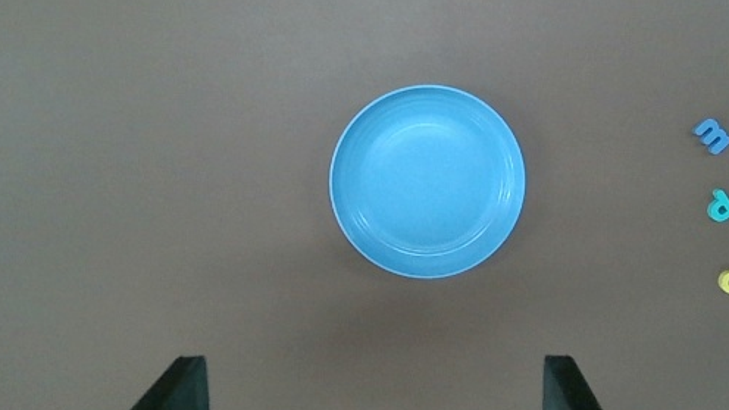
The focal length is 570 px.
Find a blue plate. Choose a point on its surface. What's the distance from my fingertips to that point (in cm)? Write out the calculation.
Where the fingertips would meet: pixel (377, 368), depth: about 16.4 cm
Blue plate: pixel (426, 168), depth: about 59.1 cm
Ahead = object depth - fingertip depth = 59.1 - 16.4 = 42.7 cm
Right of the fingertips: about 2.5 cm
Down from the fingertips: about -4.7 cm
Total distance = sqrt(ahead^2 + right^2 + down^2) = sqrt(42.7^2 + 2.5^2 + (-4.7)^2) = 43.0 cm
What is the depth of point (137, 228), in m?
0.595
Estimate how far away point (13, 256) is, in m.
0.593
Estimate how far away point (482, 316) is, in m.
0.614
